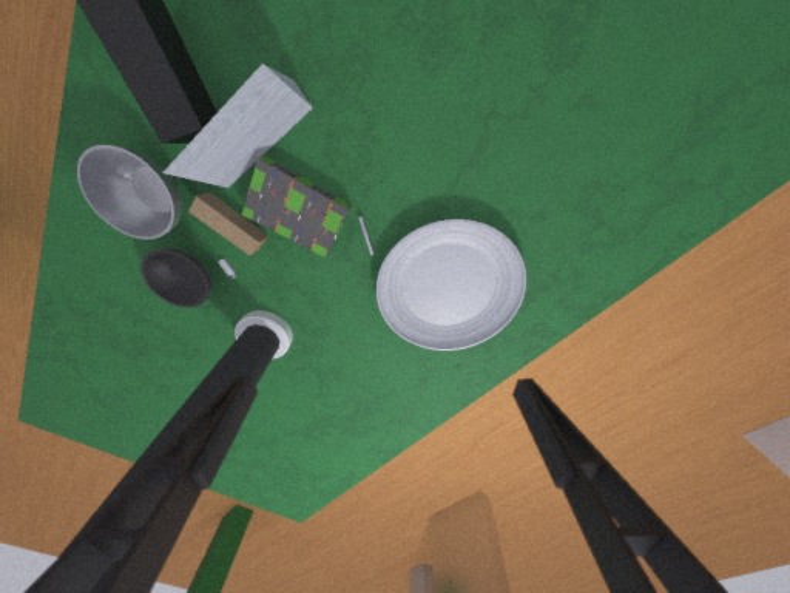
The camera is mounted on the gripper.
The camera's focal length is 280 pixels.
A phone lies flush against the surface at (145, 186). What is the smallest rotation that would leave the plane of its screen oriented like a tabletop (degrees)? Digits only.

1

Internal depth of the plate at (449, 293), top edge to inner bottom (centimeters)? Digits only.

1.9

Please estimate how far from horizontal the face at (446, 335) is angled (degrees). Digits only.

24

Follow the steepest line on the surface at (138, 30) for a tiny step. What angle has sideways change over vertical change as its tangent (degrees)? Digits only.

90

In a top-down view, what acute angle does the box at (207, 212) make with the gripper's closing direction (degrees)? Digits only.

41

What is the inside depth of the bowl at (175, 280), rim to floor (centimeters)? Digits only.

2.7

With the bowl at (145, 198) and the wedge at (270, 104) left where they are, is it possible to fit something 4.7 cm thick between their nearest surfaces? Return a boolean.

false

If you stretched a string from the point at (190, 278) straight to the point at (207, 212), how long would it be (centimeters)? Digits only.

13.3

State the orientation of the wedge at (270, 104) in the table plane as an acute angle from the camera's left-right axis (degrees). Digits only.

35

